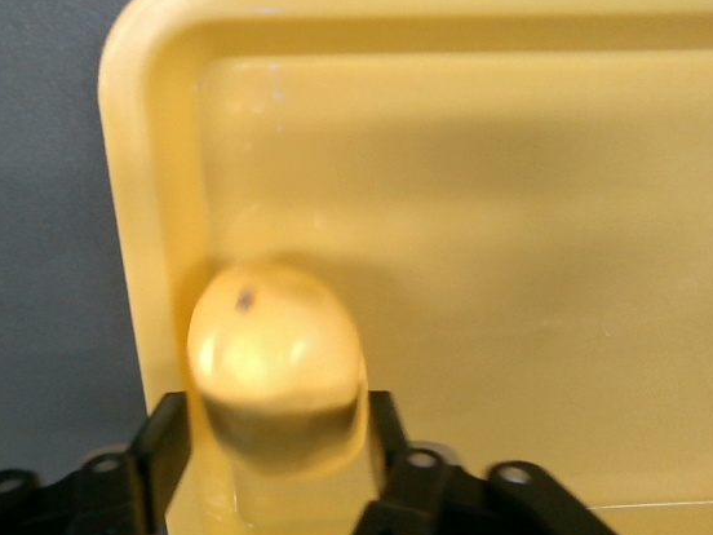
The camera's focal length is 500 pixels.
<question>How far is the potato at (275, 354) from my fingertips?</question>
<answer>Looks like 4.1 cm.</answer>
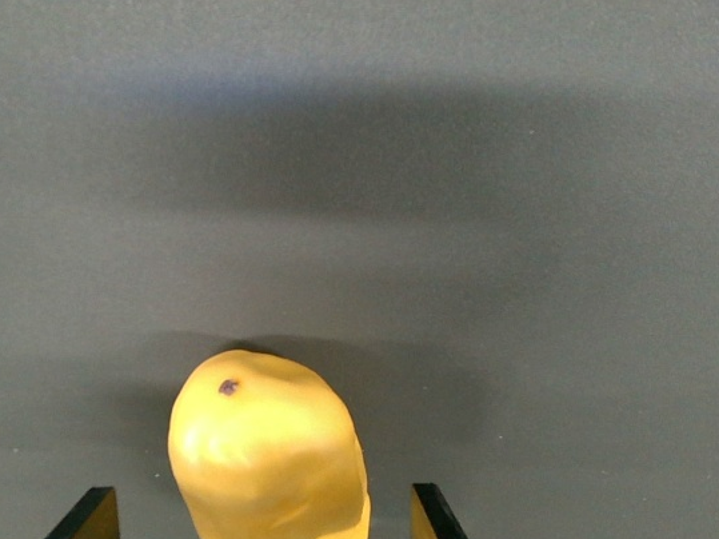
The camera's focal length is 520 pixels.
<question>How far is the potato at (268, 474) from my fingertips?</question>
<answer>Looks like 3.3 cm.</answer>
